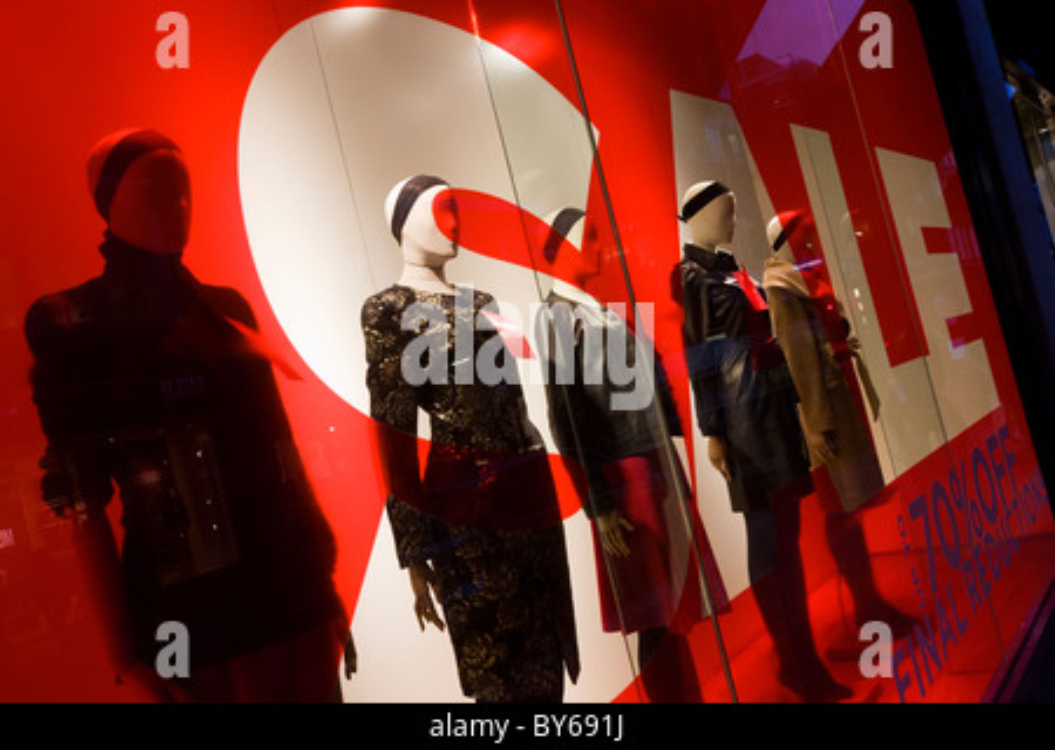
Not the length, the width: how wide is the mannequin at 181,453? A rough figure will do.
About 0.5 m across.
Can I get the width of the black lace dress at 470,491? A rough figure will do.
Maybe 0.4 m.
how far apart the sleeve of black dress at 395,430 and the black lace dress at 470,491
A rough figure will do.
About 0.2 m.
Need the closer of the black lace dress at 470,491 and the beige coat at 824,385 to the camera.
The black lace dress is closer.
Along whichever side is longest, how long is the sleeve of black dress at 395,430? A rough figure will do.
Around 0.6 m long.
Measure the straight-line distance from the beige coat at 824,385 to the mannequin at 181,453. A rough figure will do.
Approximately 2.3 m.
